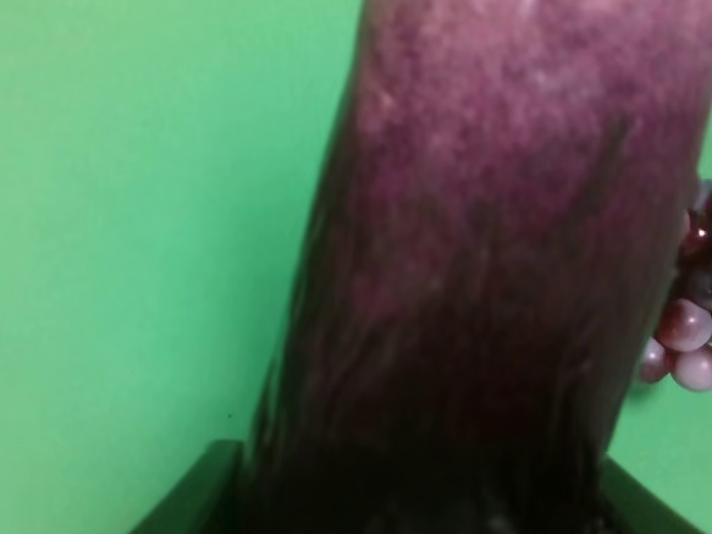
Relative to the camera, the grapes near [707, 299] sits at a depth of 26.5 centimeters.
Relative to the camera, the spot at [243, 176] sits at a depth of 28.9 centimeters.
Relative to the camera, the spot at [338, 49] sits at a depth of 28.2 centimeters.
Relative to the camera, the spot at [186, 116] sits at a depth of 28.2 centimeters.
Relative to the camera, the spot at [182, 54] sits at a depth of 27.7 centimeters.
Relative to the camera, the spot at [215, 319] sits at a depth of 29.9 centimeters.
